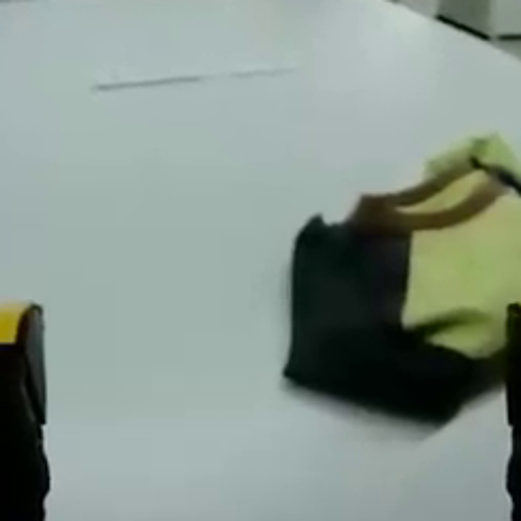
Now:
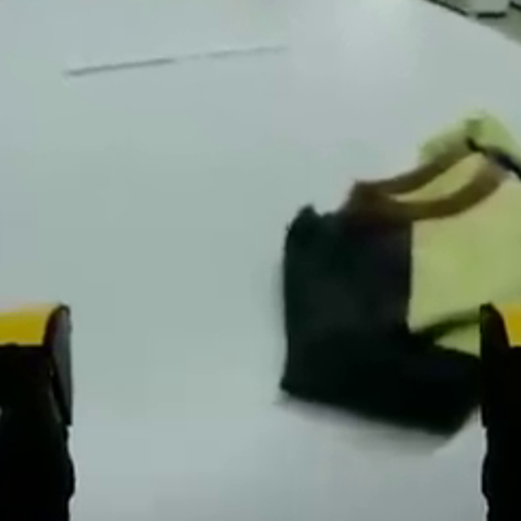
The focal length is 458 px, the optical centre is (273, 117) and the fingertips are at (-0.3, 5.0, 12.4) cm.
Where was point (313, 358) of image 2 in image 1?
[318, 354]
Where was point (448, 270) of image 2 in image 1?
[443, 276]
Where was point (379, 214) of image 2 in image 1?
[382, 224]
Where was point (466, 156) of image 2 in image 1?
[468, 172]
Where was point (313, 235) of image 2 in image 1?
[320, 242]
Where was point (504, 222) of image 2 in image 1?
[501, 235]
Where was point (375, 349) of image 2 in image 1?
[373, 346]
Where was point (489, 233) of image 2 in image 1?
[485, 244]
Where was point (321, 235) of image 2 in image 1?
[329, 242]
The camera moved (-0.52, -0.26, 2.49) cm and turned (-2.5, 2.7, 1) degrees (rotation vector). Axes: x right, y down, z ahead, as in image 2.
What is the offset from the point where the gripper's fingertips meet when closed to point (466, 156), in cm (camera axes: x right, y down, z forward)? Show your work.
Match in image 1: (468, 172)
Lens distortion: too large to triangulate
Estimated depth ≈ 32.9 cm
Right of the camera ≈ 14.8 cm
Down from the camera ≈ 2.9 cm
From the fingertips = (right, down, depth) − fingertips = (14.8, 2.9, 32.9) − (-0.3, 5.0, 12.4) = (15.1, -2.1, 20.5) cm
Between the fingers? no
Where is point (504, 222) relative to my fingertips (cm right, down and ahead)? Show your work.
Match in image 1: (501, 235)
Lens distortion: large, but it has little effect on this depth
With the camera's turn undone = (501, 235) rotated by (2.5, -2.7, -1) degrees = (474, 208)
Disparity in x = 474 − 504 = -30 px
Pixels from centre = 474 − 273 = 201 px
Depth = (focal length × move right − pixels from centre × move ahead) / disparity = (458 × (-0.52) − 201 × 2.49) / (-30) = (-238.16 − 500.49) / (-30) = -738.65 / (-30) = 24.6 cm
Right of the camera ≈ 14.0 cm
Down from the camera ≈ 6.3 cm
From the fingertips = (right, down, depth) − fingertips = (14.0, 6.3, 24.6) − (-0.3, 5.0, 12.4) = (14.3, 1.3, 12.2) cm
Between the fingers? no
